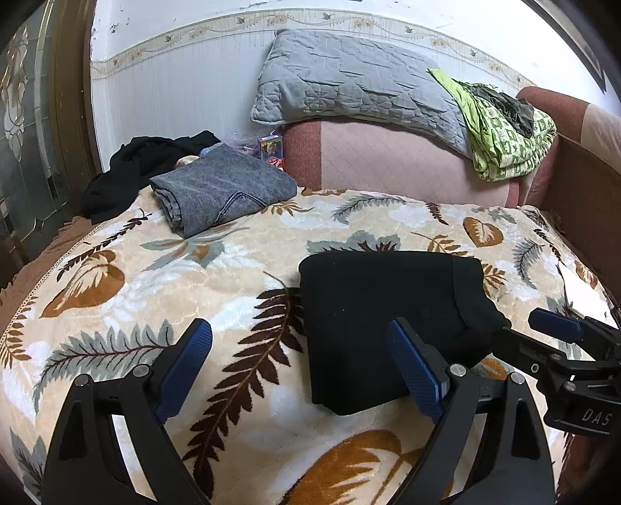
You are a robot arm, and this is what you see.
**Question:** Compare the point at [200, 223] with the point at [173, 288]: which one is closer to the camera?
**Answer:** the point at [173, 288]

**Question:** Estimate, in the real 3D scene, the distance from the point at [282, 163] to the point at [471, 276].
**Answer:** 51.2 centimeters

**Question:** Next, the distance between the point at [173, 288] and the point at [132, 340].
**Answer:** 7.5 centimeters

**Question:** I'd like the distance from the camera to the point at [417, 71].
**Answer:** 46.7 centimeters

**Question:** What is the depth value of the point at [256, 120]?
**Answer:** 50.3 centimeters

